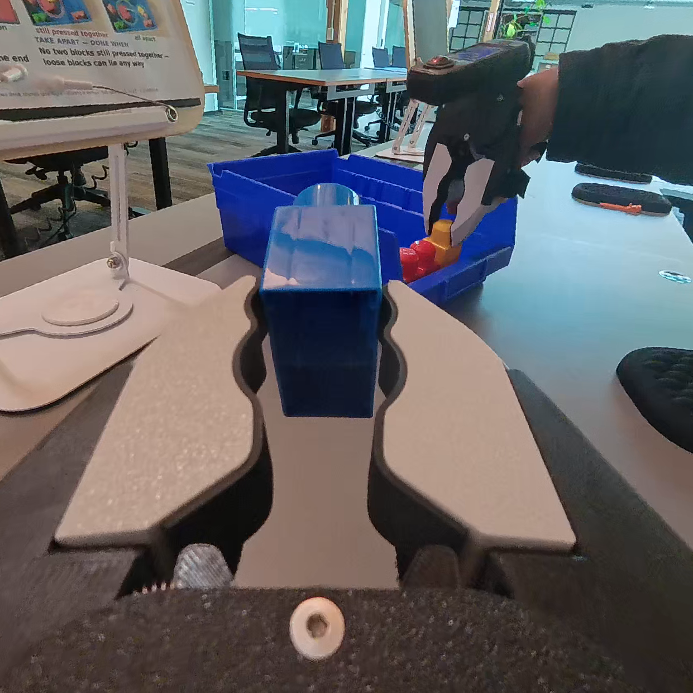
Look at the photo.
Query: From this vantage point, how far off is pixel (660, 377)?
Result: 369 mm.
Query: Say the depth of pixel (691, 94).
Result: 374 mm.
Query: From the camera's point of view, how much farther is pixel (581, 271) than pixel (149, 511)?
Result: 527 mm.
